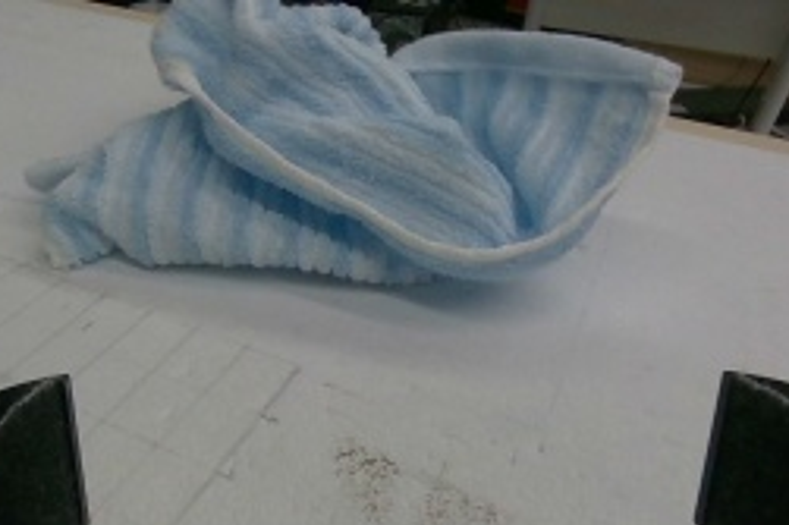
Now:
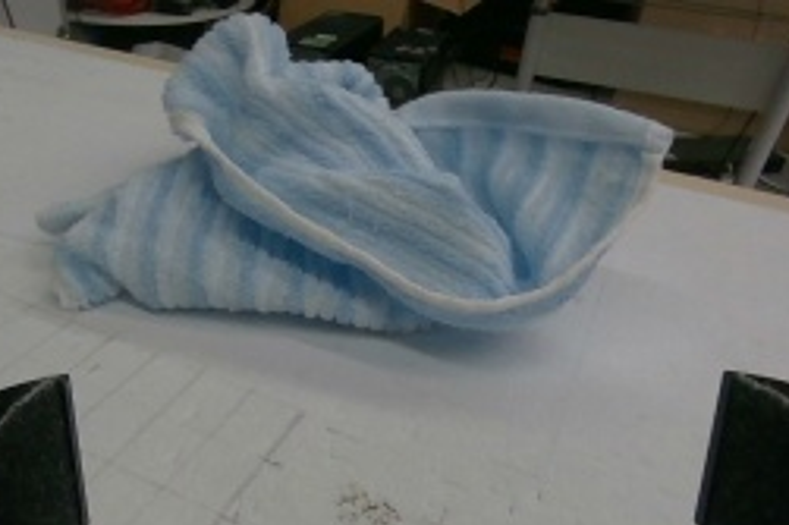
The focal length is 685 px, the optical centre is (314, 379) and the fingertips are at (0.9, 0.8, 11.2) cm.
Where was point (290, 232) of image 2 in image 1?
[284, 183]
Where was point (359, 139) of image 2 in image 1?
[354, 84]
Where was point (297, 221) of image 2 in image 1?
[291, 171]
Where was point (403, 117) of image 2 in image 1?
[400, 61]
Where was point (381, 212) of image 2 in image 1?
[378, 159]
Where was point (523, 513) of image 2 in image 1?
[524, 466]
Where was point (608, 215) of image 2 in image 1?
[613, 159]
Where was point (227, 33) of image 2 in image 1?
out of view
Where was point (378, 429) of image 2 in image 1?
[376, 382]
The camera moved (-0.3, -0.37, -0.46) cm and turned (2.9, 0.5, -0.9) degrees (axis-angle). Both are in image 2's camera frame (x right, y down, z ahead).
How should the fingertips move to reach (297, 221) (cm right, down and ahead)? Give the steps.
In image 1: (291, 171)
Lens distortion: small, but the point shifts too little to triangulate reliably
Depth by eye ≈ 23.2 cm
Right of the camera = (x - centre x) × depth / focal length = (297 - 314) × 23.2 / 685 = -0.6 cm
Down from the camera = (y - centre y) × depth / focal length = (221 - 379) × 23.2 / 685 = -5.4 cm
Offset = (right, down, depth) - fingertips = (-0.6, -5.4, 23.2) - (0.9, 0.8, 11.2) = (-1.5, -6.2, 12.0) cm
Is that point where the fingertips would close? no
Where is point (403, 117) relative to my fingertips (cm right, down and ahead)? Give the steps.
In image 1: (400, 61)
Lens distortion: small, but the point shifts too little to triangulate reliably
Depth by eye ≈ 26.6 cm
Right of the camera = (x - centre x) × depth / focal length = (403 - 314) × 26.6 / 685 = 3.5 cm
Down from the camera = (y - centre y) × depth / focal length = (117 - 379) × 26.6 / 685 = -10.2 cm
Offset = (right, down, depth) - fingertips = (3.5, -10.2, 26.6) - (0.9, 0.8, 11.2) = (2.6, -11.0, 15.4) cm
Is that point where the fingertips would close? no
